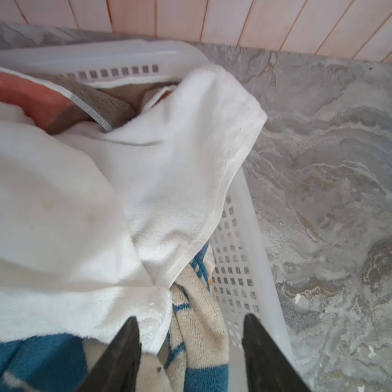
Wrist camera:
What left-right and up-down translation of the end effector aligns it with the coral towel at pixel (x=19, y=90), leaving depth alone (cm)?
14.8cm left, then 8.3cm up
Along the approach axis only, how far from the fingertips to the coral towel at pixel (x=19, y=90) (cm)?
roughly 15.5cm
